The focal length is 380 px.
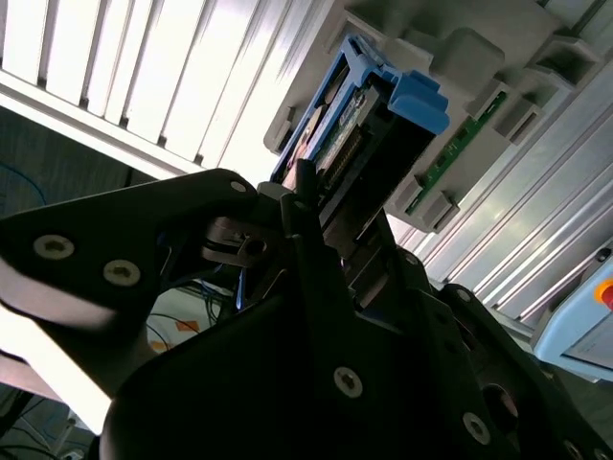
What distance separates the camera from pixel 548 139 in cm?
35.9

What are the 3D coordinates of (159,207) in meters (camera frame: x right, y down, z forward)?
(-0.035, -0.005, 0.090)

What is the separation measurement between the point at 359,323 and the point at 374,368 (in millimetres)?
11

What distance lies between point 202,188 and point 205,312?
1.40 meters

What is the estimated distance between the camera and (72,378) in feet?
0.22

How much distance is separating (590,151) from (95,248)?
1.435 ft

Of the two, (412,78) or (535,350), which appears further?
(535,350)

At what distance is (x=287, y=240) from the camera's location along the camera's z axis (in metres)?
0.10

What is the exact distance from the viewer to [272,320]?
81 mm

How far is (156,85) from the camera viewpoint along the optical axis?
0.35 metres

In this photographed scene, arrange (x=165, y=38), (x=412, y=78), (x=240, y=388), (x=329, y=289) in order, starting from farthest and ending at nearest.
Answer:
(x=165, y=38) > (x=412, y=78) > (x=329, y=289) > (x=240, y=388)

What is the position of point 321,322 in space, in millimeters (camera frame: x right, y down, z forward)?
(3, 19, 77)

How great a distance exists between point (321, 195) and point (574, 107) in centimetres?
33.2

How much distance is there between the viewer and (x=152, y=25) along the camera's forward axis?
324 millimetres

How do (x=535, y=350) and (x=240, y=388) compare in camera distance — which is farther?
(x=535, y=350)

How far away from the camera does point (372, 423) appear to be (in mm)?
65

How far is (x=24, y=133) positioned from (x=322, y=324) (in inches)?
60.05

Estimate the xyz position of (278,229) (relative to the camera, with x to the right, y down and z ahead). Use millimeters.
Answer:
(-8, 1, 112)

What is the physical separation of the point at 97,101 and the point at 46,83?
50 millimetres

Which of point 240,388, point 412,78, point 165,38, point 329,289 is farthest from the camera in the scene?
point 165,38

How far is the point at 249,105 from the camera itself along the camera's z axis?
357mm

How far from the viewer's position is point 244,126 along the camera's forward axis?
36.8 cm
